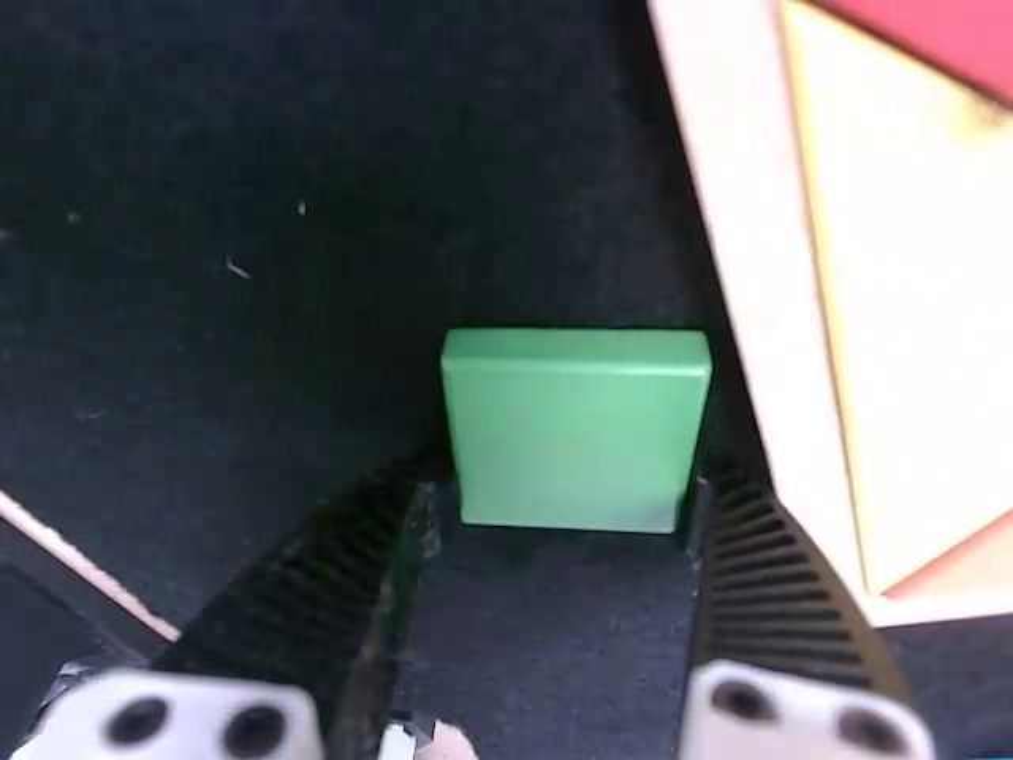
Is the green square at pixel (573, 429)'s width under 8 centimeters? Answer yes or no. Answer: yes
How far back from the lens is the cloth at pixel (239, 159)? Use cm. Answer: 8.8 centimeters
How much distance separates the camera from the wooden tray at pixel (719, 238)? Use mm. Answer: 81 millimeters
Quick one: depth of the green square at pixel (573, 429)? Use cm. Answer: 10.5 centimeters
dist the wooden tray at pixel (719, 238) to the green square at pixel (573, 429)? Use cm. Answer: 3.6 centimeters
